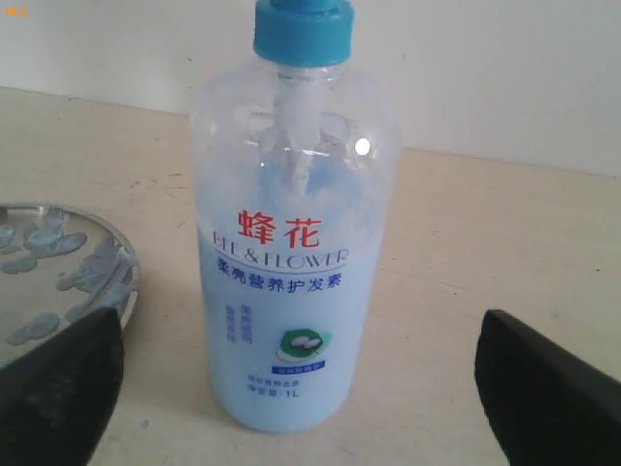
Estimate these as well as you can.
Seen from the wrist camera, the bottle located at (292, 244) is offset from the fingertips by 5 mm left.
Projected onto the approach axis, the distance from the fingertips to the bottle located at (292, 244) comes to 60 mm.
